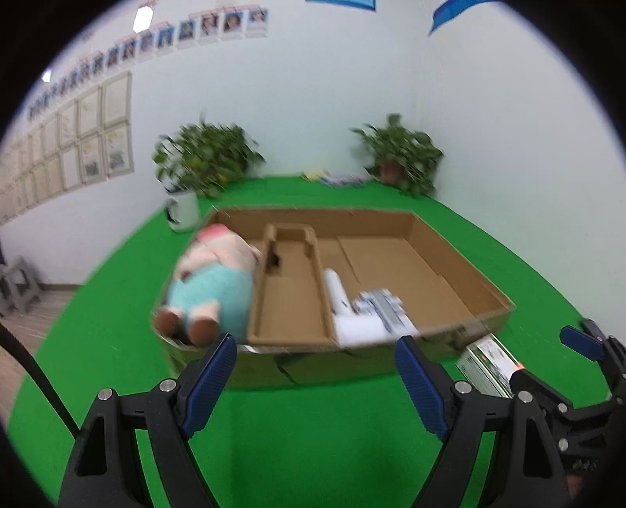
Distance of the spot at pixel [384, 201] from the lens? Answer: approx. 89.3 centimetres
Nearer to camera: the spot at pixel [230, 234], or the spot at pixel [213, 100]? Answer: the spot at pixel [230, 234]
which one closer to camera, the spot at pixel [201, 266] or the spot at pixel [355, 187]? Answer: the spot at pixel [201, 266]
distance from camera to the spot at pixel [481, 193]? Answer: approx. 73.0 centimetres
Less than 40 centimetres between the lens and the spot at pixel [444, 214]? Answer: no
